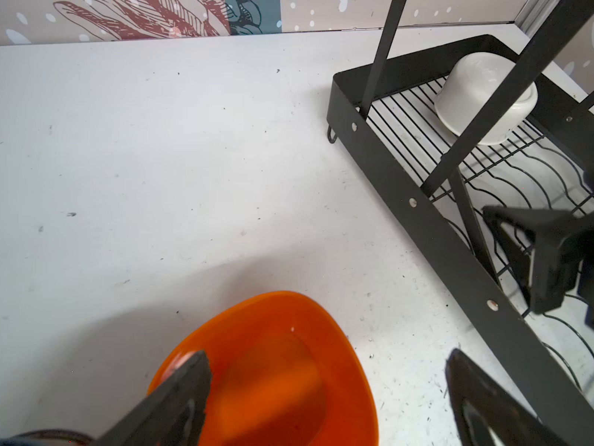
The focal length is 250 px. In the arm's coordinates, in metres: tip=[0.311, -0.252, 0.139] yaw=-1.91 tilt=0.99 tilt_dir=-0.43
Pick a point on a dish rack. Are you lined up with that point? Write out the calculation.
Dish rack: pixel (586, 381)
Where the gripper would land if lowered straight down: (301, 367)
Offset right in the picture ≈ 0.259 m
Offset up in the picture ≈ -0.014 m
Picture right, in the arm's axes = (cos(yaw), sin(yaw)) = (cos(-1.91), sin(-1.91)) = (-0.333, -0.943)
Picture up, in the arm's axes = (-sin(yaw), cos(yaw)) = (0.943, -0.333)
Move = offset right * picture right + offset up * picture up = 0.259 * (-0.333, -0.943) + (-0.014) * (0.943, -0.333) = (-0.099, -0.240) m
Target = tip + move = (0.311, -0.252) + (-0.099, -0.240) = (0.212, -0.492) m
Distance to move = sqrt((-0.099)^2 + (-0.240)^2) = 0.260 m
Lined up (within 0.02 m)? 0.260 >= 0.02, so no
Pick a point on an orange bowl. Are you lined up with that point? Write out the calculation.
Orange bowl: pixel (289, 394)
Where the gripper would land if lowered straight down: (301, 367)
Offset right in the picture ≈ -0.009 m
Offset up in the picture ≈ -0.017 m
Picture right, in the arm's axes = (cos(yaw), sin(yaw)) = (cos(-1.91), sin(-1.91)) = (-0.333, -0.943)
Picture up, in the arm's axes = (-sin(yaw), cos(yaw)) = (0.943, -0.333)
Move = offset right * picture right + offset up * picture up = -0.009 * (-0.333, -0.943) + (-0.017) * (0.943, -0.333) = (-0.013, 0.014) m
Target = tip + move = (0.311, -0.252) + (-0.013, 0.014) = (0.298, -0.238) m
Distance to move = sqrt((-0.013)^2 + 0.014^2) = 0.019 m
Lined up (within 0.02 m)? 0.019 < 0.02, so yes
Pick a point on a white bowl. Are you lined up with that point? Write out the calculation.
White bowl: pixel (480, 71)
Where the gripper would land if lowered straight down: (301, 367)
Offset right in the picture ≈ 0.194 m
Offset up in the picture ≈ 0.283 m
Picture right, in the arm's axes = (cos(yaw), sin(yaw)) = (cos(-1.91), sin(-1.91)) = (-0.333, -0.943)
Picture up, in the arm's axes = (-sin(yaw), cos(yaw)) = (0.943, -0.333)
Move = offset right * picture right + offset up * picture up = 0.194 * (-0.333, -0.943) + 0.283 * (0.943, -0.333) = (0.202, -0.277) m
Target = tip + move = (0.311, -0.252) + (0.202, -0.277) = (0.513, -0.529) m
Distance to move = sqrt(0.202^2 + (-0.277)^2) = 0.343 m
Lined up (within 0.02 m)? 0.343 >= 0.02, so no
